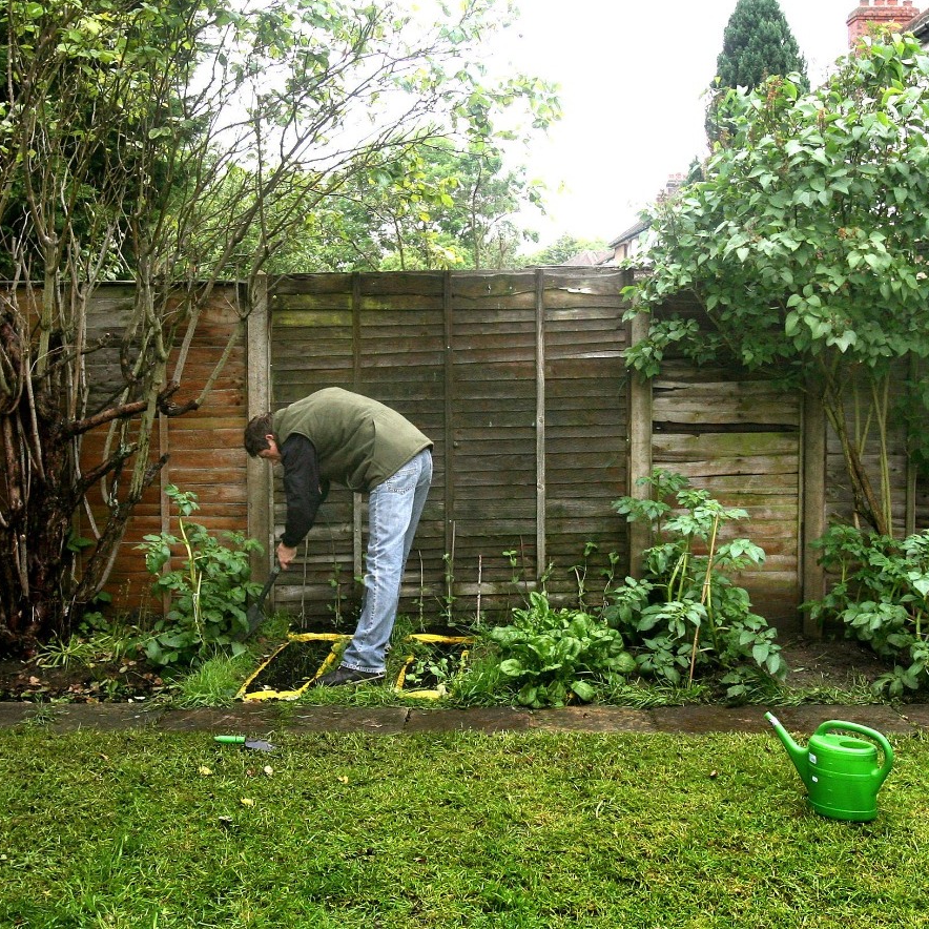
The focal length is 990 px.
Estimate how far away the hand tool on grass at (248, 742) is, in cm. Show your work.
Edge pixels: (213, 736), (275, 748)
Actual size ≈ 26.4 cm
Apparent size = √((275 − 213)² + (748 − 736)²) = 63 px
Depth = focal length × actual size / apparent size = 990 × 26.4 / 63 = 414.9 cm
